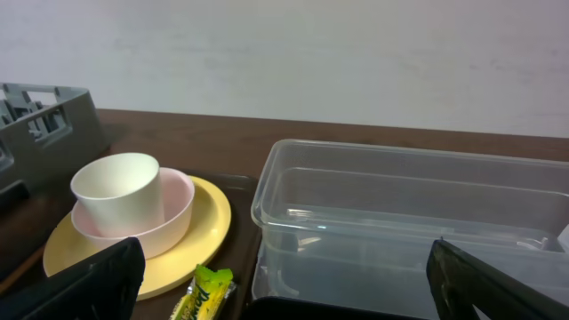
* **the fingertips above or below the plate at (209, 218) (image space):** Below.
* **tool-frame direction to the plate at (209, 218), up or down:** Down.
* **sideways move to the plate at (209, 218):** 9 cm left.
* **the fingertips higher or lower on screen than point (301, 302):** Higher.
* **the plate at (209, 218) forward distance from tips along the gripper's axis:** 21 cm.
